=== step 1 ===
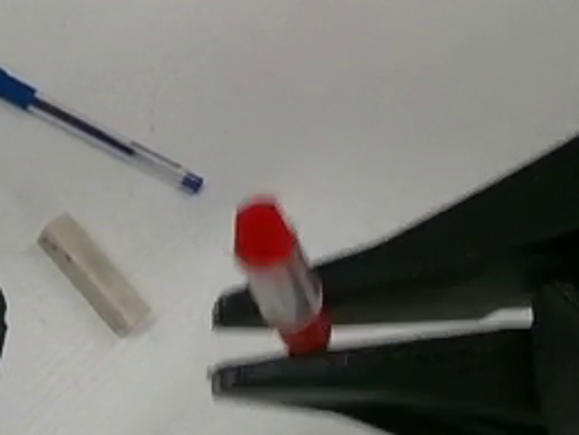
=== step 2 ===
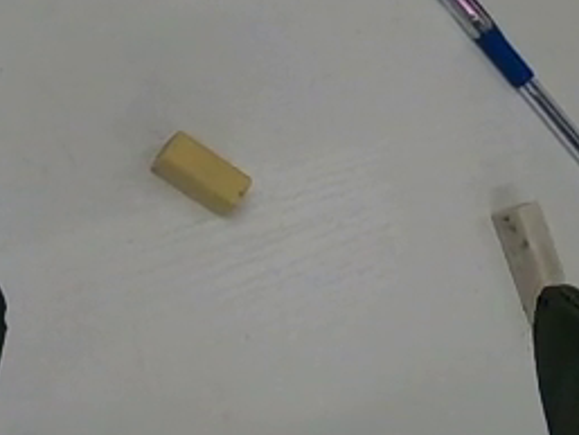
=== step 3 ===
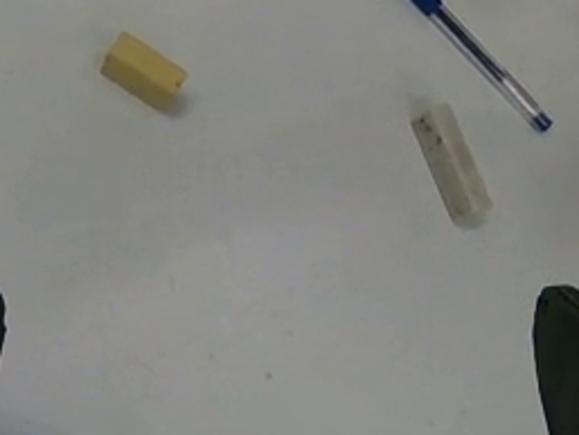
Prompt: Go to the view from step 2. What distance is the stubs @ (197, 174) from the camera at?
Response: The camera is 31.0 centimetres from the stubs @ (197, 174).

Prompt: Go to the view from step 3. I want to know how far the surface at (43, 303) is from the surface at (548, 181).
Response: About 25.5 centimetres, straight-line.

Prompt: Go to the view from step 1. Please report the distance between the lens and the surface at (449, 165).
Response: Looks like 48.5 centimetres.

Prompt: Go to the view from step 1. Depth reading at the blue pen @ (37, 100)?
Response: Looks like 38.7 centimetres.

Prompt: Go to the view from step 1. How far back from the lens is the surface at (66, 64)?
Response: It's roughly 40.4 centimetres from the lens.

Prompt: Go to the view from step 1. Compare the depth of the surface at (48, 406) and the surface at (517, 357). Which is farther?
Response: The surface at (48, 406) is the more distant one.

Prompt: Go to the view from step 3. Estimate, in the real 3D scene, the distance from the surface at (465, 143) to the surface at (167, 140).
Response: It comes to 13.9 centimetres.

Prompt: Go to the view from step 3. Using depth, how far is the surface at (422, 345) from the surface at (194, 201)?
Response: That's roughly 12.0 centimetres.

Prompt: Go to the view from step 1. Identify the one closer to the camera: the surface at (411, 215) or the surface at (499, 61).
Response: The surface at (411, 215) is the nearer one.

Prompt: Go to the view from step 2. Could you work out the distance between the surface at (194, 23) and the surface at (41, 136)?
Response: It comes to 7.5 centimetres.

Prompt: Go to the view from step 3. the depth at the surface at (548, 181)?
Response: I'd say 44.7 centimetres.

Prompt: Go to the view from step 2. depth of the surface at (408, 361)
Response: Somewhere near 35.2 centimetres.

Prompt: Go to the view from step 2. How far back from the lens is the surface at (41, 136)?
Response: 31.1 centimetres, roughly.

